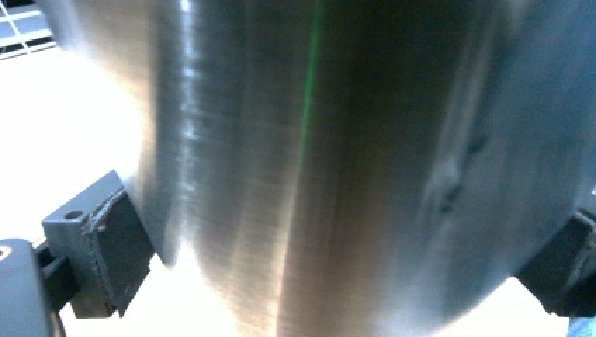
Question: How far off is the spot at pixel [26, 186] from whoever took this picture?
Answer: Close to 22.4 cm.

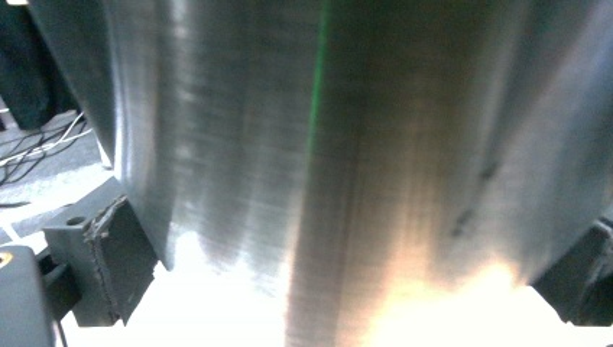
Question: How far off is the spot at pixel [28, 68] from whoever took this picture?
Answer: Close to 146.5 cm.

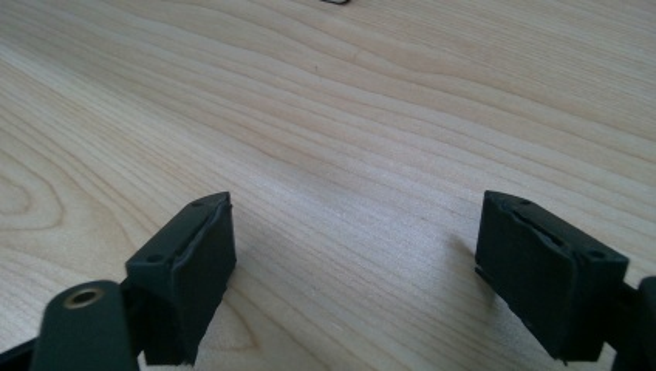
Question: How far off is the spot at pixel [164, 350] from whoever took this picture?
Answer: Close to 6.5 cm.

